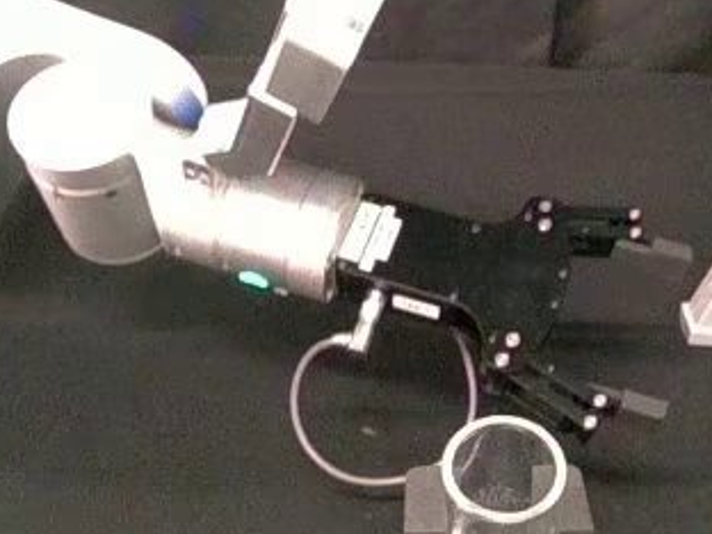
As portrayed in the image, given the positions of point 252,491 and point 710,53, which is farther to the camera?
point 710,53

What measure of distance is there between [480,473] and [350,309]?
1.279 ft

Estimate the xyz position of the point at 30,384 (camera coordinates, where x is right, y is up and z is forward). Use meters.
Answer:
(-0.171, -0.061, 0.492)

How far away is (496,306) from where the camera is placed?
0.377 metres

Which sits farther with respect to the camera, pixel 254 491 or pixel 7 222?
pixel 7 222

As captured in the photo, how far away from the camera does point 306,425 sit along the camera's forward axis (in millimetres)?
470

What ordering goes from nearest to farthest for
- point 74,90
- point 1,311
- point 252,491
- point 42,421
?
1. point 74,90
2. point 252,491
3. point 42,421
4. point 1,311

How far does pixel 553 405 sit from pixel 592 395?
0.054 feet

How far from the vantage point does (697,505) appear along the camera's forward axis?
0.434 meters

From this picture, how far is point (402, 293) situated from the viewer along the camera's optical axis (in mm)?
386

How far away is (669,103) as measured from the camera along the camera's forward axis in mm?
752

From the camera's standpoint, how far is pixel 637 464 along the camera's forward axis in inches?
17.83

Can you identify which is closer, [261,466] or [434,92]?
[261,466]

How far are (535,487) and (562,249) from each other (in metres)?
0.255

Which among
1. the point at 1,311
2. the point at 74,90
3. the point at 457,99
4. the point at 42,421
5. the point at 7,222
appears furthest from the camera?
the point at 457,99

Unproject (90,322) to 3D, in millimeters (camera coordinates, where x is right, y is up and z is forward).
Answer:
(-151, -31, 529)

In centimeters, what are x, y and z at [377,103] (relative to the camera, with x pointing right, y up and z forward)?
(1.9, 13.7, 74.8)

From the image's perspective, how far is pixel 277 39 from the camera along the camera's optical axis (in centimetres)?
28.6

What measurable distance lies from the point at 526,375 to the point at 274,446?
151 mm

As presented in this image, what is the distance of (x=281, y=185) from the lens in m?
0.389

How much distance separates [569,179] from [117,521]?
401 mm

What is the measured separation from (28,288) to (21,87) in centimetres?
16.0

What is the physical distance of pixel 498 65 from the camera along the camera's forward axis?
808mm
